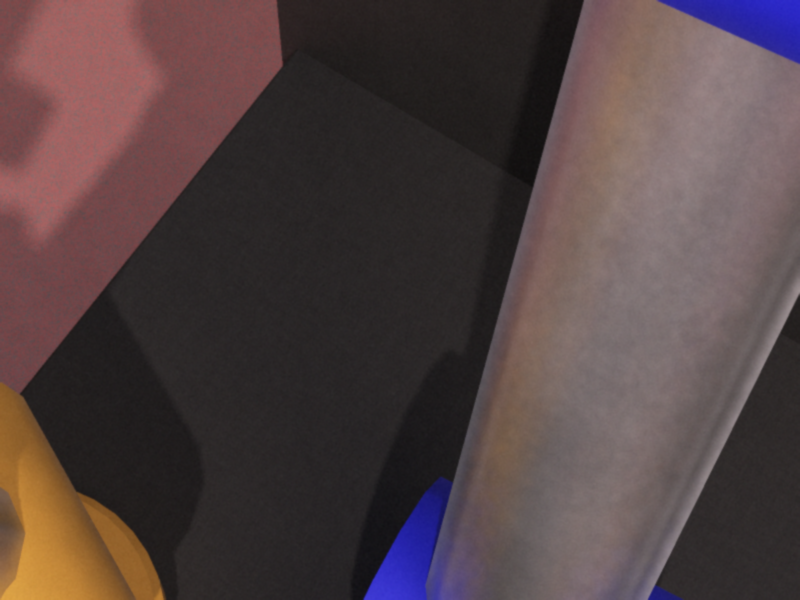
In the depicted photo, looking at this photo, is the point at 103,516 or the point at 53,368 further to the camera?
the point at 53,368

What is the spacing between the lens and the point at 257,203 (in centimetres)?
97.8

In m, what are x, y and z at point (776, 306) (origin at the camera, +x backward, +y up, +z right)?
(-0.522, -0.002, 0.104)

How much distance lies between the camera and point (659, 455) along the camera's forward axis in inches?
22.56

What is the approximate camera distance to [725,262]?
489 millimetres

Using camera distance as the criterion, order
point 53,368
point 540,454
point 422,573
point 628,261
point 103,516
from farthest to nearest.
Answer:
point 53,368, point 103,516, point 422,573, point 540,454, point 628,261

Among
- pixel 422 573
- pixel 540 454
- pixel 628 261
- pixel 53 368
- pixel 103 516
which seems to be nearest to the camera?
pixel 628 261

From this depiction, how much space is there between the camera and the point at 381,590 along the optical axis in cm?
74.6

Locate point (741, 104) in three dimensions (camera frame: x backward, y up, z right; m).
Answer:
(-0.440, 0.045, 0.079)

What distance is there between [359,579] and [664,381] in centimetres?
38.9

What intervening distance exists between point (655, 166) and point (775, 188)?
0.098 ft

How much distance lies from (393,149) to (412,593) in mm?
314

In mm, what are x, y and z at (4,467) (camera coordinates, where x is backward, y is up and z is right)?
(-745, -66, -156)

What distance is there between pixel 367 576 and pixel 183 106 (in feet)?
4.077

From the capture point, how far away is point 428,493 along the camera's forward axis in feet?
2.536

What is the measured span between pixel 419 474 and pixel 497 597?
0.826ft

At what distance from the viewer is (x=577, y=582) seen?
2.109 feet

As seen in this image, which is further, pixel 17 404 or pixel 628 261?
pixel 17 404

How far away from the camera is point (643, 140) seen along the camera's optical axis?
464 millimetres

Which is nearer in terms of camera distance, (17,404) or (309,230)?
(17,404)

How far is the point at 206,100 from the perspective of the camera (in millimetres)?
2076

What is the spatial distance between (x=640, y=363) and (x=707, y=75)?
118mm

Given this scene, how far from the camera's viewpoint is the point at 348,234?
0.971m
